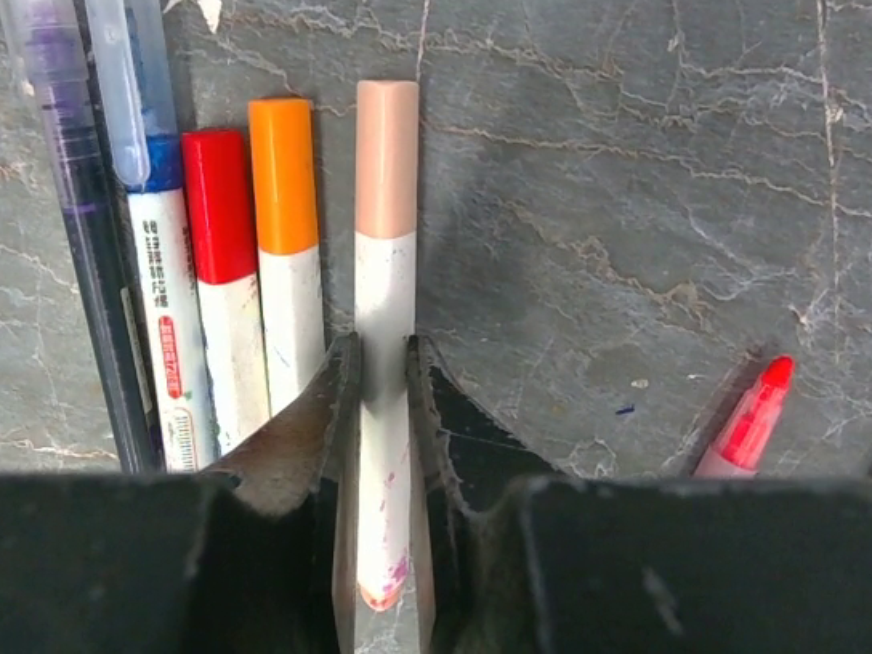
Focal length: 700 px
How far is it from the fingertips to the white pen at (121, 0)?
Looks like 0.086 m.
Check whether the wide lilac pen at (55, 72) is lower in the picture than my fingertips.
No.
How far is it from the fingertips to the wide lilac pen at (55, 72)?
Looks like 0.086 m.
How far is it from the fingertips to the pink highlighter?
Looks like 0.083 m.
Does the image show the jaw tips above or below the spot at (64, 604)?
The jaw tips appear above the spot at (64, 604) in the image.
